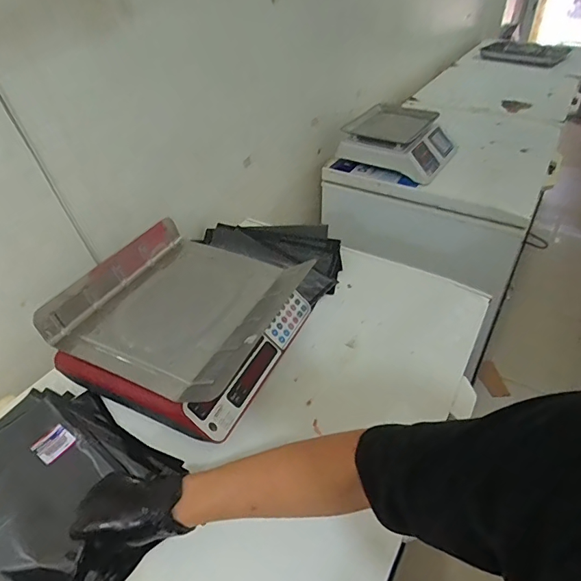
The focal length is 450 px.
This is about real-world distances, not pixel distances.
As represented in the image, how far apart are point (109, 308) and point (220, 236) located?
406 mm

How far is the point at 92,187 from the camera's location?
2.845ft

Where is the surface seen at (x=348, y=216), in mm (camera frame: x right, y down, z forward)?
(216, -275, 1668)

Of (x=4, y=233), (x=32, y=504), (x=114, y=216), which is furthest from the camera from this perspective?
(x=114, y=216)

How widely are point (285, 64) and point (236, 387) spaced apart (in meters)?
1.13

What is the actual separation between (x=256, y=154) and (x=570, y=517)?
1163mm

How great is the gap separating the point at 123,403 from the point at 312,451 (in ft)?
1.22

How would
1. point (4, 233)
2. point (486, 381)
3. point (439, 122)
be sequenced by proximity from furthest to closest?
point (486, 381) > point (439, 122) > point (4, 233)

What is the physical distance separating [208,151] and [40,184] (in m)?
0.52

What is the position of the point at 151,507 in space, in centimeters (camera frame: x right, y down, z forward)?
(-16.1, 25.1, 51.8)

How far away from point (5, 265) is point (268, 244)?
577 millimetres

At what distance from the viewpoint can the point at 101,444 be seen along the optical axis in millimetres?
690

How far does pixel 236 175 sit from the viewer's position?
1.25 m

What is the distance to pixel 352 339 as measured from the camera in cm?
84.6

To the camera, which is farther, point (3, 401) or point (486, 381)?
point (486, 381)

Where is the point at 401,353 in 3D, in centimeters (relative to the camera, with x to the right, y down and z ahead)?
(20.8, 11.9, 84.1)

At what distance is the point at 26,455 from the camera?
2.221ft

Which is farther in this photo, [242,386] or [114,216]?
[114,216]

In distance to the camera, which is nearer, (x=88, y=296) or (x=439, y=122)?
(x=88, y=296)

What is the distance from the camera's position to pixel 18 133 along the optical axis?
674 mm

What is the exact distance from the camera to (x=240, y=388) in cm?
72.2

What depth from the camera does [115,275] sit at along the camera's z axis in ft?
2.71

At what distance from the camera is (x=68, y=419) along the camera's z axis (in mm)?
727
